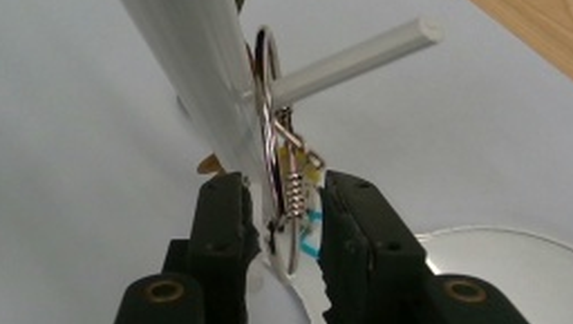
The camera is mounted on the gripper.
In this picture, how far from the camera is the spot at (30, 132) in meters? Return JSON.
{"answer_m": 0.295}
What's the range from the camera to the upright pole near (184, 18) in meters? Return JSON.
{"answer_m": 0.088}
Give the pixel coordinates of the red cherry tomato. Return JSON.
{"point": null}
